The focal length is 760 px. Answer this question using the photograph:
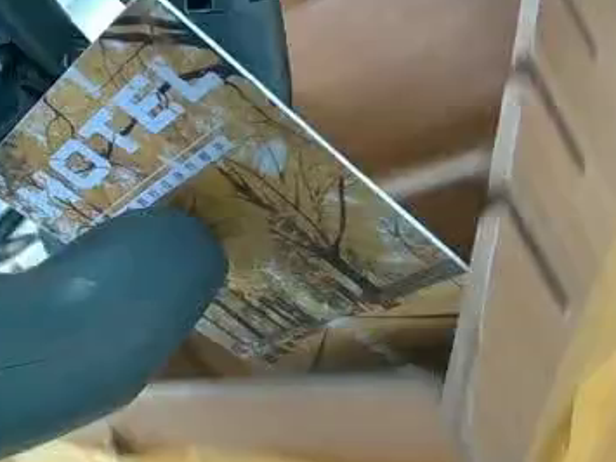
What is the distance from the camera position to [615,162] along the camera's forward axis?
15.2cm

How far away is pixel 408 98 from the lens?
0.212 m

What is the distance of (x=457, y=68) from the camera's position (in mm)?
199

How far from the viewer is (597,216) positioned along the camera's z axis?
0.472 ft

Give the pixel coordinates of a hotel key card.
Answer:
[221,197]

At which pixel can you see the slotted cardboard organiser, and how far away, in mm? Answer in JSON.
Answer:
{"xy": [585, 145], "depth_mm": 143}

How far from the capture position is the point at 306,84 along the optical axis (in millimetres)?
226

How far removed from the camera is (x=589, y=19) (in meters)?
0.150

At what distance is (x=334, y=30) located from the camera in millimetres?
207

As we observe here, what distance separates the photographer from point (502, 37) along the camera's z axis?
0.615 ft
